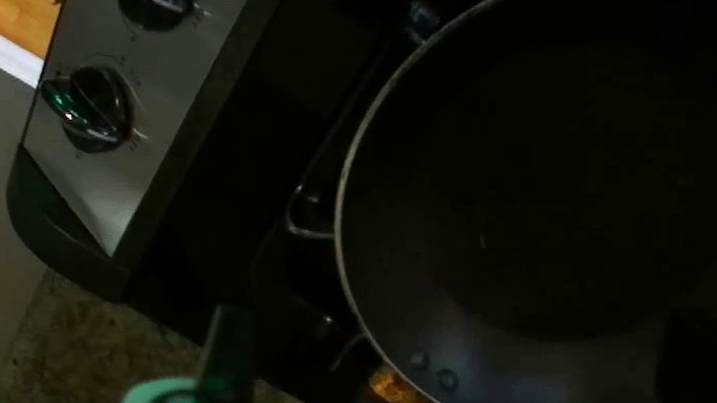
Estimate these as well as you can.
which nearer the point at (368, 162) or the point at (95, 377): the point at (368, 162)
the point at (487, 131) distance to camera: 33 cm
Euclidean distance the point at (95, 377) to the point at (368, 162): 27 cm
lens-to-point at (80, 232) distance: 42 cm
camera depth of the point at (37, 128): 44 cm
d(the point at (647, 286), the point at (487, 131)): 11 cm
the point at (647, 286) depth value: 35 cm
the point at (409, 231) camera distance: 34 cm
